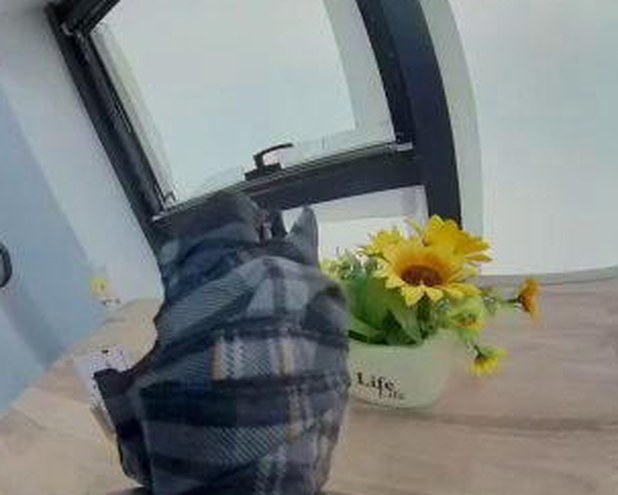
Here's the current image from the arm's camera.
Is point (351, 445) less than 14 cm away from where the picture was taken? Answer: No.
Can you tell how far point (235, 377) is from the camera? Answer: 7 cm.
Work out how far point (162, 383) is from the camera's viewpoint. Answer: 7 cm.
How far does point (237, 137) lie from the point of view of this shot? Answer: 91 cm.
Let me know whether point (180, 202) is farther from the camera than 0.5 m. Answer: Yes.
